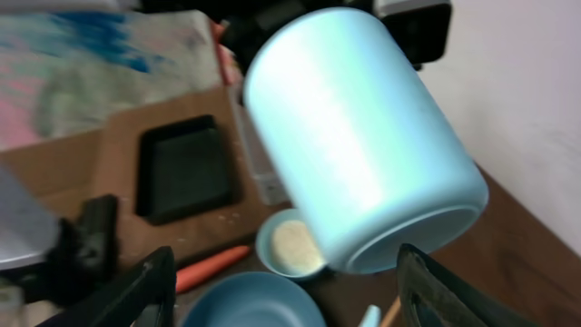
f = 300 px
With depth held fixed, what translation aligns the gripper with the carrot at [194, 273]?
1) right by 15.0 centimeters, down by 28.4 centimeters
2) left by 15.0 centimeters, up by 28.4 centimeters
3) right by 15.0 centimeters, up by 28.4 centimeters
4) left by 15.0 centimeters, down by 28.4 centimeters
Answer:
4) left by 15.0 centimeters, down by 28.4 centimeters
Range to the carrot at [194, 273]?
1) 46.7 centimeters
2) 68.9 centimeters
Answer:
1) 46.7 centimeters
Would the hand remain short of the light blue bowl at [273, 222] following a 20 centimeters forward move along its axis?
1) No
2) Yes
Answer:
2) Yes
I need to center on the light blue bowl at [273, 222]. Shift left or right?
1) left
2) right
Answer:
1) left
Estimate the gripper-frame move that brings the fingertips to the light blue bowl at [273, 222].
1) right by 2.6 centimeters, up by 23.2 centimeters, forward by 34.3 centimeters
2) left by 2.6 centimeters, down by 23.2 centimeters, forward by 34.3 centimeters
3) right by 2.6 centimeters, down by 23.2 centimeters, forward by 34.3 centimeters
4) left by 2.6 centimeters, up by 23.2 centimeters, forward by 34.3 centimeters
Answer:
2) left by 2.6 centimeters, down by 23.2 centimeters, forward by 34.3 centimeters
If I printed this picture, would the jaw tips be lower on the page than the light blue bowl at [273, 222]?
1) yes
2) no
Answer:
1) yes
